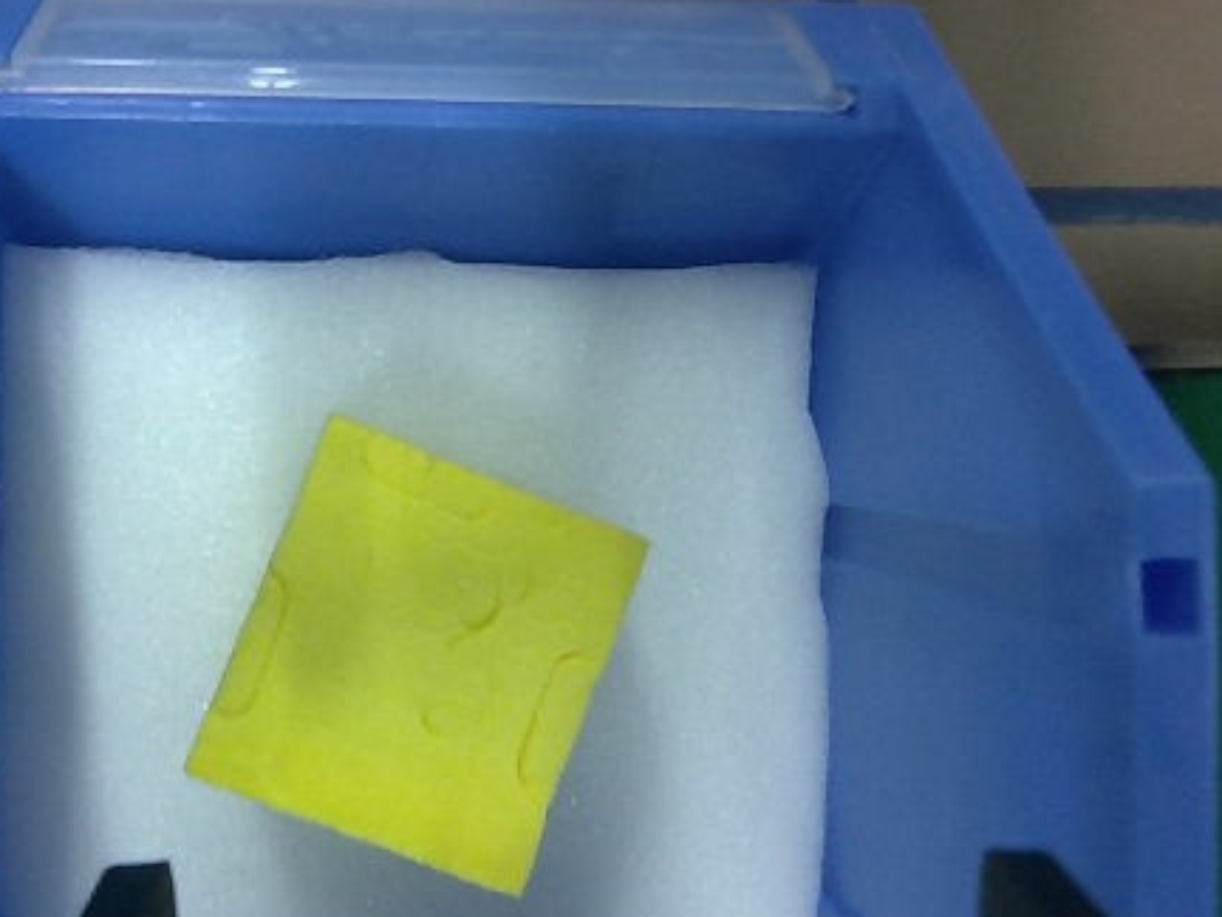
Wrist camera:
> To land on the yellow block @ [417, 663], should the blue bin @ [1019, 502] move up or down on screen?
Down
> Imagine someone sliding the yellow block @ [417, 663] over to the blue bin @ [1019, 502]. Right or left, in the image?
Right
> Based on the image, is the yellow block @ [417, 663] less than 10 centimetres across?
Yes
